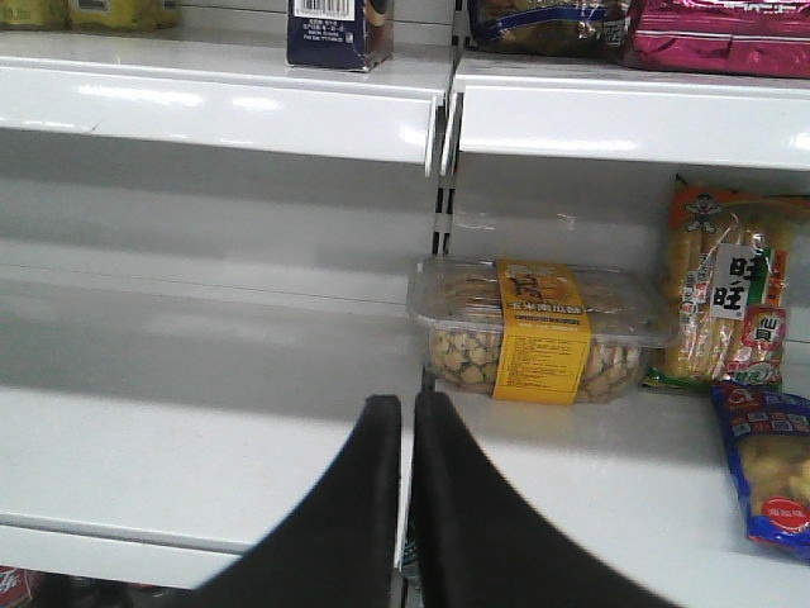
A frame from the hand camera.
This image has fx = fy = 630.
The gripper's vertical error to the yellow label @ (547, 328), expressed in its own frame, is 15.3 centimetres down.
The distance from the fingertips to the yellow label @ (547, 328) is 42.4 centimetres.
